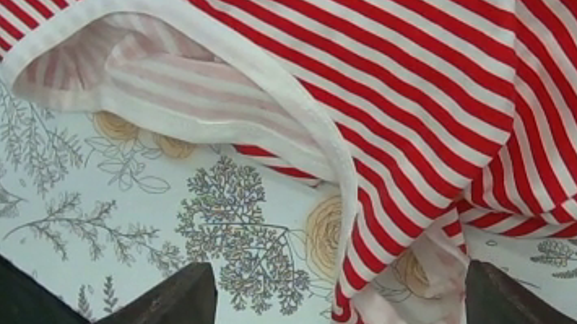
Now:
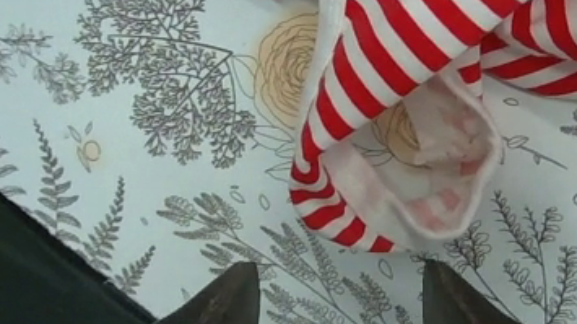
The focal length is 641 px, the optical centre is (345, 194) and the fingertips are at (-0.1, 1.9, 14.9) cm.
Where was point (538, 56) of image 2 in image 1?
[495, 212]
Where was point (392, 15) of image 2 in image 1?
[386, 198]
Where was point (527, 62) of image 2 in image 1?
[491, 217]
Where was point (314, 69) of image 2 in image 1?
[343, 237]
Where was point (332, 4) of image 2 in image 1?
[349, 192]
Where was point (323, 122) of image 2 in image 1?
[347, 278]
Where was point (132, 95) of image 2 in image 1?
[218, 266]
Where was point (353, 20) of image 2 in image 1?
[363, 203]
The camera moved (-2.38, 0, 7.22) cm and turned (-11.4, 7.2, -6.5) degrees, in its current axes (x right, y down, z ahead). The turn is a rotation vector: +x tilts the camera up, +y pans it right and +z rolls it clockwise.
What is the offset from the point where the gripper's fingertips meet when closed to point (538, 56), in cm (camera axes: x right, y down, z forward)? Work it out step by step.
In image 1: (495, 212)
Lens distortion: small
Corrected for the turn = (495, 212) rotated by (11.4, -7.2, 6.5) degrees = (417, 97)
Parallax in x = 417 - 538 = -121 px
Pixels from centre = 417 - 345 = 72 px
Depth = (focal length * move right - pixels from centre * move ahead) / parallax = (641 * (-2.38) - 72 * 7.22) / (-121) = (-1525.58 - 519.84) / (-121) = -2045.42 / (-121) = 16.9 cm
Right of the camera = (x - centre x) * depth / focal length = (538 - 345) * 16.9 / 641 = 5.1 cm
Down from the camera = (y - centre y) * depth / focal length = (56 - 194) * 16.9 / 641 = -3.6 cm
Offset = (right, down, depth) - fingertips = (5.1, -3.6, 16.9) - (-0.1, 1.9, 14.9) = (5.2, -5.5, 2.0) cm
Would the fingertips close on that exact spot? no
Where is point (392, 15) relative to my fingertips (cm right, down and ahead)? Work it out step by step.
In image 1: (386, 198)
Lens distortion: small
Corrected for the turn = (386, 198) rotated by (11.4, -7.2, 6.5) degrees = (312, 69)
Parallax in x = 312 - 392 = -80 px
Pixels from centre = 312 - 345 = -33 px
Depth = (focal length * move right - pixels from centre * move ahead) / parallax = (641 * (-2.38) - (-33) * 7.22) / (-80) = (-1525.58 - (-238.26)) / (-80) = -1287.32 / (-80) = 16.1 cm
Right of the camera = (x - centre x) * depth / focal length = (392 - 345) * 16.1 / 641 = 1.2 cm
Down from the camera = (y - centre y) * depth / focal length = (15 - 194) * 16.1 / 641 = -4.5 cm
Offset = (right, down, depth) - fingertips = (1.2, -4.5, 16.1) - (-0.1, 1.9, 14.9) = (1.3, -6.4, 1.2) cm
Would the fingertips close on that exact spot? no
